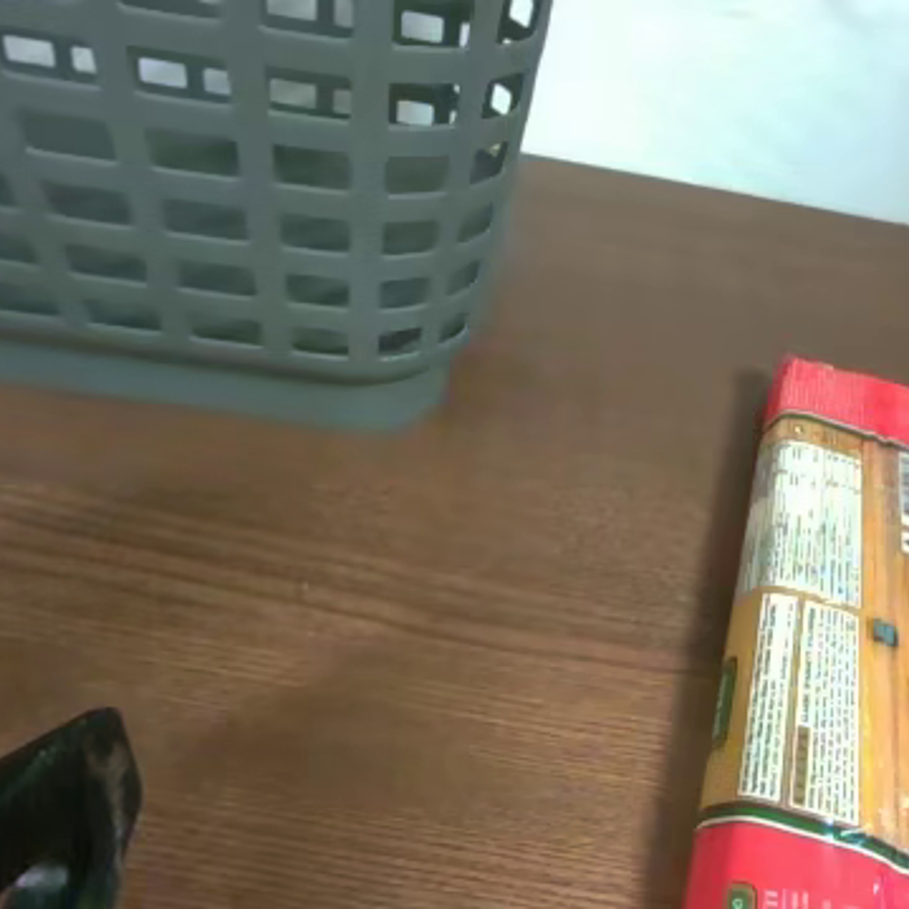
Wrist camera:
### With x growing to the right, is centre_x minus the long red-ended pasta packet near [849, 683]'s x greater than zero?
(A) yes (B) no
(B) no

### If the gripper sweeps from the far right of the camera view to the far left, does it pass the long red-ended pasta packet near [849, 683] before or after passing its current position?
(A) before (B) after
(A) before

